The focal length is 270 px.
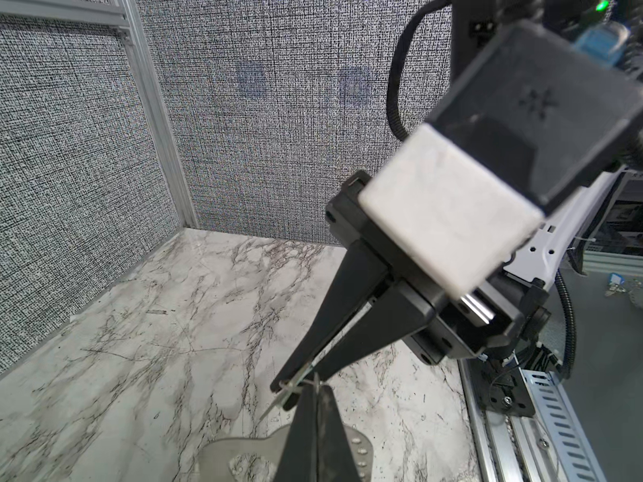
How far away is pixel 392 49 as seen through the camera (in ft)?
1.74

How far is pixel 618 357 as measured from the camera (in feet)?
1.45

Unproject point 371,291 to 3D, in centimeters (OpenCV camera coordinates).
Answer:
(2.3, 2.2, 12.3)

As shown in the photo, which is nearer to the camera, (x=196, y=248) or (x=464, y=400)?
(x=464, y=400)

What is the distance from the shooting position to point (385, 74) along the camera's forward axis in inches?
21.76

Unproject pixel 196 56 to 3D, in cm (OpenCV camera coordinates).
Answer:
(-28.3, -39.0, 61.1)

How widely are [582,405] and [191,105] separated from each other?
3.009ft

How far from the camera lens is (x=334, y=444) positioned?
0.213ft

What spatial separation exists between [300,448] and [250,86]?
2.255ft

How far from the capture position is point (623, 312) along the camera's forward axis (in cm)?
51.8

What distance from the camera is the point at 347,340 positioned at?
12.1 centimetres

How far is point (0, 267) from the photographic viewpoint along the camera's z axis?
434 mm

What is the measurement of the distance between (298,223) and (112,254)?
461 mm

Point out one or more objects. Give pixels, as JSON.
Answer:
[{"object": "dark-grey plate", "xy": [218, 455]}]

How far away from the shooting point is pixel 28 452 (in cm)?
32.9

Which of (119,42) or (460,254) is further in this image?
(119,42)

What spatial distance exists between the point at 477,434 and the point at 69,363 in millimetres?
628

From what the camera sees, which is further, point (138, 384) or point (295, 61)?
point (295, 61)
